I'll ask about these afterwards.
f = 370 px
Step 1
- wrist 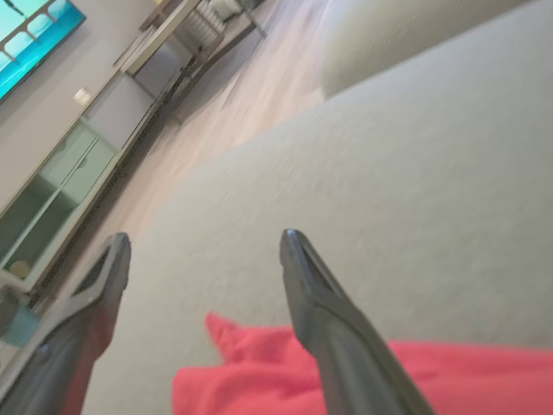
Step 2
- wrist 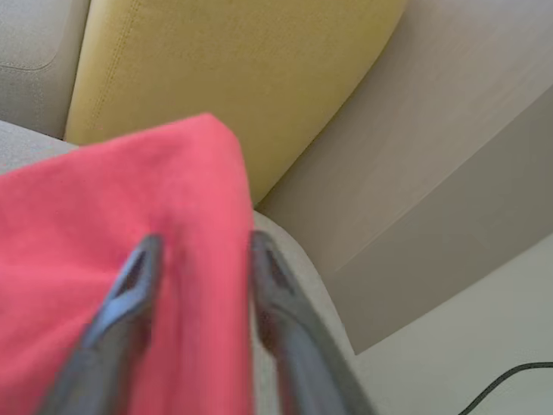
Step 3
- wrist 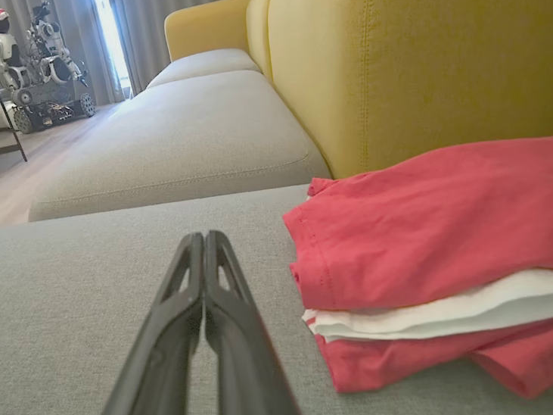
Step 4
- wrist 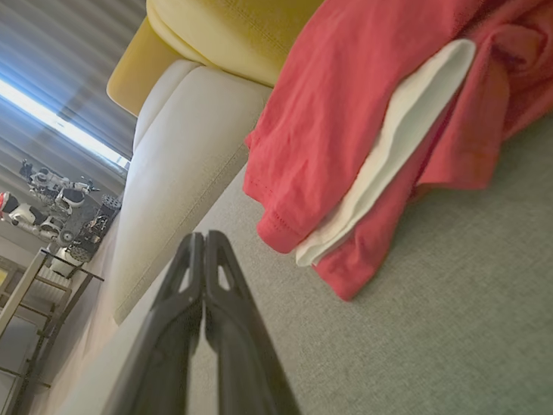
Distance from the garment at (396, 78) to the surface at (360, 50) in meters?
0.03 m.
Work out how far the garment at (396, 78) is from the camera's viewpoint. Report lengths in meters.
0.19 m.
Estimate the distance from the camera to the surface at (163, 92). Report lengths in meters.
1.95 m.
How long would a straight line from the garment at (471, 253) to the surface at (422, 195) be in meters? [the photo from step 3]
0.05 m.
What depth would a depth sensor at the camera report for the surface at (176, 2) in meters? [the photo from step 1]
2.88 m.
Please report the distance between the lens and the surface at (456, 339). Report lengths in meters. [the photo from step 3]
0.20 m.
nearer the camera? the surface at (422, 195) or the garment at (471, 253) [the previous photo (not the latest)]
The garment at (471, 253).
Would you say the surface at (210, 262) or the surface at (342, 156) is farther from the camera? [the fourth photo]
The surface at (342, 156).
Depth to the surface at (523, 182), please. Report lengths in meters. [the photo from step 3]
0.23 m.
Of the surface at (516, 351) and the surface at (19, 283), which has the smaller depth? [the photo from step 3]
The surface at (516, 351).
